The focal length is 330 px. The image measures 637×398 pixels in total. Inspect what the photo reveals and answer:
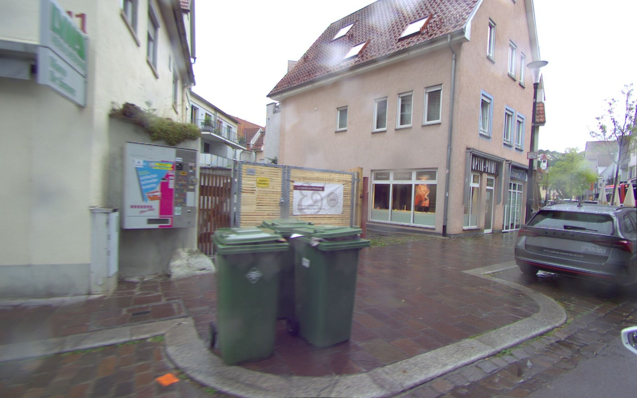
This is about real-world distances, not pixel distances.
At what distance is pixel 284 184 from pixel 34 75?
15.7 ft

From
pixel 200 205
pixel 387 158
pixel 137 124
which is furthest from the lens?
pixel 387 158

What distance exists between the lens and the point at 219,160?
3136 centimetres

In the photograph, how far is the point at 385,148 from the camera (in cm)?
1283

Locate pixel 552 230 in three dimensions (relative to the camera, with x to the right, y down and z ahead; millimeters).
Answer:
(3947, 478, 5576)

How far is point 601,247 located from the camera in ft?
16.8

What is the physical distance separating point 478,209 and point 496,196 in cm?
159

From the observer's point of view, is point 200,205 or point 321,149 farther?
point 321,149

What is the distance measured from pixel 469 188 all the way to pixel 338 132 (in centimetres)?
598

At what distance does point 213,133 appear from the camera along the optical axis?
29.7 meters

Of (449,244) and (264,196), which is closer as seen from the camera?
(264,196)

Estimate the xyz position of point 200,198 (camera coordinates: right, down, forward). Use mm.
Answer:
(-2294, -49, 6208)

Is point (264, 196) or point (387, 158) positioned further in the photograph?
point (387, 158)

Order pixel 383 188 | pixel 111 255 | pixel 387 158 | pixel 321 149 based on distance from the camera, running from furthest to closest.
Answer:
pixel 383 188
pixel 321 149
pixel 387 158
pixel 111 255

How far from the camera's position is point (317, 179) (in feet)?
26.4

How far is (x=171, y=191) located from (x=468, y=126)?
10.3m

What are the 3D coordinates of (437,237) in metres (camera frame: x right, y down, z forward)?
(3.92, 1.18, 10.94)

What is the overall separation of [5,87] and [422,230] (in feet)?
35.9

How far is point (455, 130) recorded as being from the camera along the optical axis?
10.8 meters

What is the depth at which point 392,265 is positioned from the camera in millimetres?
12541

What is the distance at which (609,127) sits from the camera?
15.1m

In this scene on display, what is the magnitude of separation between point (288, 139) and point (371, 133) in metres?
5.59

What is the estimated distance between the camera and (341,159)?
14576 millimetres
